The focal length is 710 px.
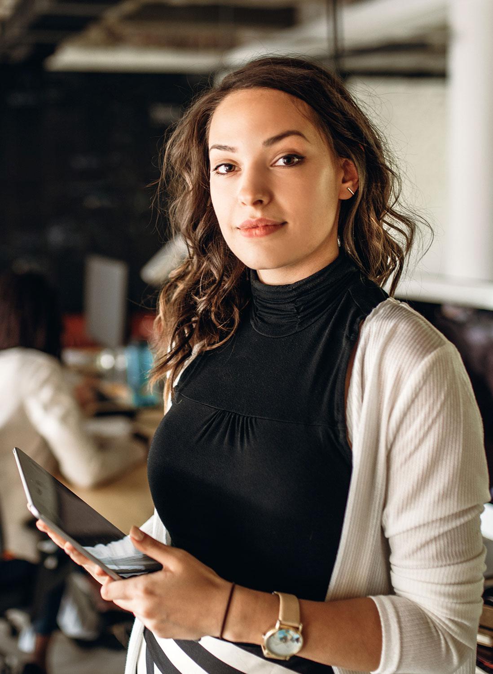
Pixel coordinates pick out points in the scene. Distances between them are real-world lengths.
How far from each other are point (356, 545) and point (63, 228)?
503cm

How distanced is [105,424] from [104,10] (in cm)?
255

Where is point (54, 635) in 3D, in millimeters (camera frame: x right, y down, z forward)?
(-794, 1232, 2916)

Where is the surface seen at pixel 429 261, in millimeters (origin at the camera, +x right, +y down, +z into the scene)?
(1060, -437, 4102)

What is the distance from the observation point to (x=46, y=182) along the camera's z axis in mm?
5488

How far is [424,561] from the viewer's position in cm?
83

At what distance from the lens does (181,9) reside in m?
5.00

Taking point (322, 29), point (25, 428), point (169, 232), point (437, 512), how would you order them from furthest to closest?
point (322, 29), point (25, 428), point (169, 232), point (437, 512)

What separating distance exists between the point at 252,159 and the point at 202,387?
0.34 m

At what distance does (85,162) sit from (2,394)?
3.61m

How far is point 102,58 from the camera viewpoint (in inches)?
217

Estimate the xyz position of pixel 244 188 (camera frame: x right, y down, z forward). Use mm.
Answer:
(-3, -195, 931)

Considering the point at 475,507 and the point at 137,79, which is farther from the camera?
the point at 137,79

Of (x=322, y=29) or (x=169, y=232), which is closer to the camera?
(x=169, y=232)

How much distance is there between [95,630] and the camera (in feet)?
9.49

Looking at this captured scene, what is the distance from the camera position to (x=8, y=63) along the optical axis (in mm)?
5234

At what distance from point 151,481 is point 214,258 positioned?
39 centimetres

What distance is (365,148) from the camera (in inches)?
40.3

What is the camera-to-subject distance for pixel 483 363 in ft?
4.74

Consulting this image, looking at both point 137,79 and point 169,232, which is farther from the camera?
point 137,79

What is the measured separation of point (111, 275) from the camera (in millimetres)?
3631

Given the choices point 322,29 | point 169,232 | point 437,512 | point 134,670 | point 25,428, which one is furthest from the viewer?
point 322,29

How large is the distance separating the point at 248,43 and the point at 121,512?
4346mm
